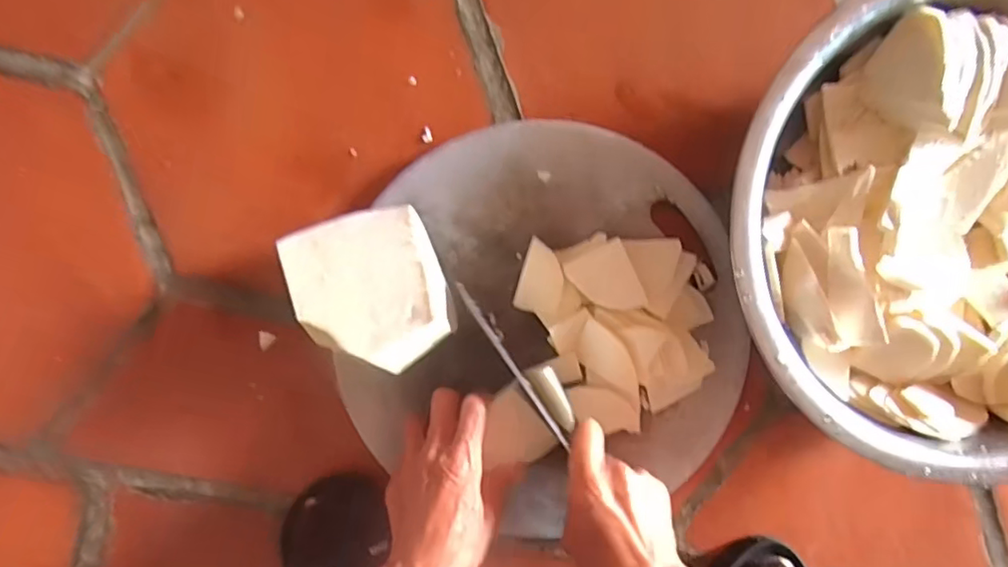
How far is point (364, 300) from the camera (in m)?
0.382
